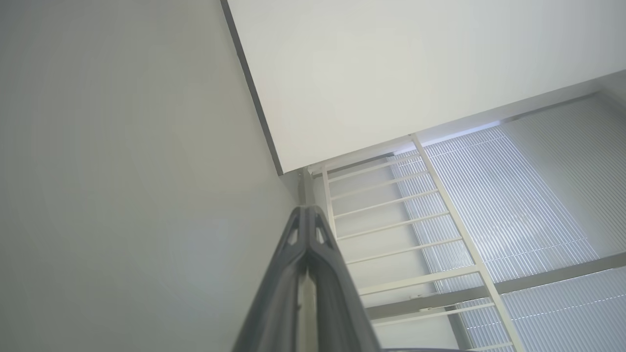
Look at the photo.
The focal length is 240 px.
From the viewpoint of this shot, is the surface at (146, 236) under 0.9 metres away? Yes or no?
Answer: Yes
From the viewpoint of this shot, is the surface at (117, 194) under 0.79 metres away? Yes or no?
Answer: Yes
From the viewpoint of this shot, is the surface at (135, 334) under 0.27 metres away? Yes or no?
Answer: No
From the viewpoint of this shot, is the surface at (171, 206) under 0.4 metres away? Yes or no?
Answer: No
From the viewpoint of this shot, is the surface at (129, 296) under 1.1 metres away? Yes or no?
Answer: Yes
